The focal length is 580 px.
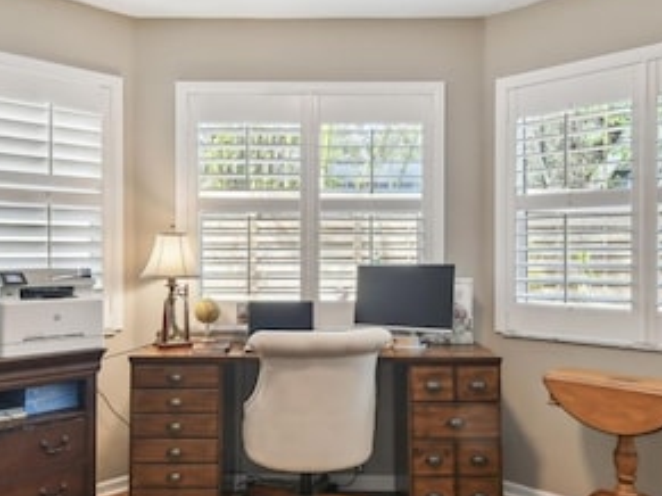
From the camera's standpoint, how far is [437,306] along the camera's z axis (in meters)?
2.85

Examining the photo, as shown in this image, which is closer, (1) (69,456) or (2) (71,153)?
(1) (69,456)

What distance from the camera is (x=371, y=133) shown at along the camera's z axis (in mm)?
3111

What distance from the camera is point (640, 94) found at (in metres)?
2.63

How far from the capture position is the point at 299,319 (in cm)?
288

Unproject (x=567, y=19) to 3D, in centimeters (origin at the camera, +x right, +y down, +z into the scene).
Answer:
(114, -111, 285)

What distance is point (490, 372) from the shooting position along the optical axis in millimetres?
2629

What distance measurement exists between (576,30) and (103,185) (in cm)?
247

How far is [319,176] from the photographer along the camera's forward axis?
3103 millimetres

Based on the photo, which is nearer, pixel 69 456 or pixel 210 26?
pixel 69 456

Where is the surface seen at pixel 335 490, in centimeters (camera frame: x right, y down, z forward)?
(1, 124, 298)

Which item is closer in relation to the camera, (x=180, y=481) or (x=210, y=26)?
(x=180, y=481)

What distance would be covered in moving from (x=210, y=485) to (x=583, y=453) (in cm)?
174

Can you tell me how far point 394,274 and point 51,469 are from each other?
175 cm

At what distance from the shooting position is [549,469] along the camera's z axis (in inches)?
114

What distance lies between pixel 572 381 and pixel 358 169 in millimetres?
1459

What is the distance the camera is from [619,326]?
268 centimetres

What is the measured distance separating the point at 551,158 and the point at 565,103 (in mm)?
266

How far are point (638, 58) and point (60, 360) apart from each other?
2.81 metres

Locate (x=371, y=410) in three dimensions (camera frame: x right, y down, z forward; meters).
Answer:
(0.17, 0.69, 2.48)

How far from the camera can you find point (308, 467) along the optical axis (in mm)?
2394
